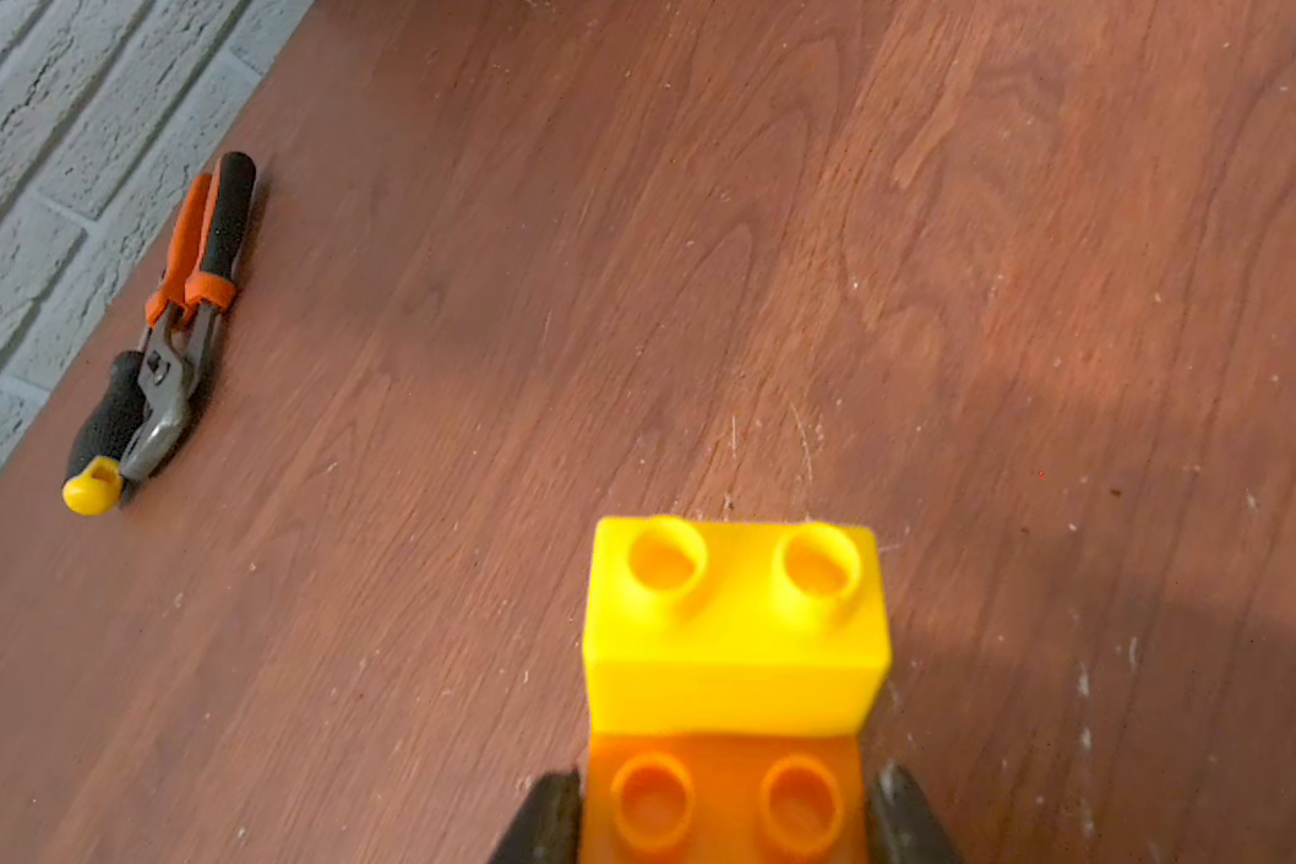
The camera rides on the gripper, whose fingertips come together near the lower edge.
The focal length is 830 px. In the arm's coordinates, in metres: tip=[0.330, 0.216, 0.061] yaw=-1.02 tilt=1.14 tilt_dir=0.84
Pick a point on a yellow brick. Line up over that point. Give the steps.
Yellow brick: at (735, 625)
Going straight down, the gripper lands at: (735, 824)
Error right in the picture ≈ 0.012 m
Error up in the picture ≈ 0.015 m
Picture right, in the arm's axes = (cos(yaw), sin(yaw)) = (cos(-1.02), sin(-1.02)) = (0.523, -0.852)
Picture up, in the arm's axes = (-sin(yaw), cos(yaw)) = (0.852, 0.523)
Move = error right × picture right + error up × picture up = 0.012 × (0.523, -0.852) + 0.015 × (0.852, 0.523) = (0.019, -0.002) m
Target = tip + move = (0.330, 0.216) + (0.019, -0.002) = (0.349, 0.214) m
Length of the move = √(0.019² + (-0.002)²) = 0.019 m
Already lined up (within 0.02 m)? 0.019 < 0.02, so yes
